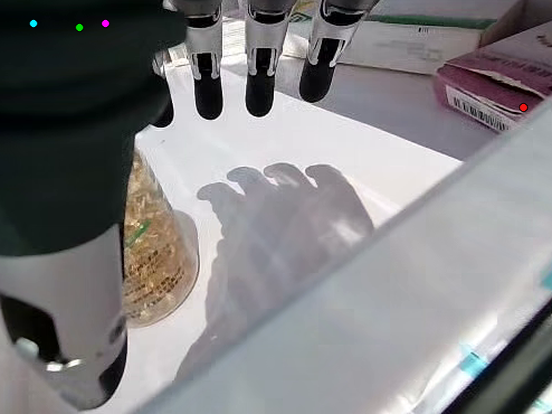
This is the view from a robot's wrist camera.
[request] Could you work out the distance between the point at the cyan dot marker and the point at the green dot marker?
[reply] 0.5 cm
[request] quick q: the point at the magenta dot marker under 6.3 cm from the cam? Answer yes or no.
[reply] yes
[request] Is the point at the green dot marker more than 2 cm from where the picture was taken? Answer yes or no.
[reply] yes
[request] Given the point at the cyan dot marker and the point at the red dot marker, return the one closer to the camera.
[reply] the point at the cyan dot marker
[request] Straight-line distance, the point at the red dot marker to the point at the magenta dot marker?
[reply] 20.2 cm
